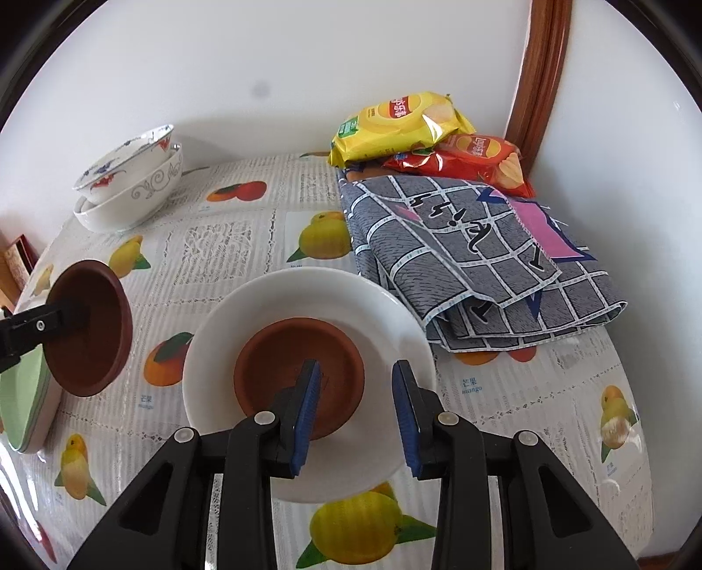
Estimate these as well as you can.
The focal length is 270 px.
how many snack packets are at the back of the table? two packets
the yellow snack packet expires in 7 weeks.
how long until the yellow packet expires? 7 weeks
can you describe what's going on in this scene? a table with a fruit-patterned cover has a big white dish in the middle with a brown bowl or dish sitting in it, and a dark gripper reaches in from the bottom. there are white bowls stacked at the back left, and a folded grey checked cloth and two snack packets on the right. another dark gripper at the left edge is holding a second brown dish.
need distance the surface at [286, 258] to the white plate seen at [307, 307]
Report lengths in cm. I'd say 10.1 cm.
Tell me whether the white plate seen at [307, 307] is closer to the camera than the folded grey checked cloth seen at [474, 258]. yes
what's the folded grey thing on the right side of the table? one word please cloth
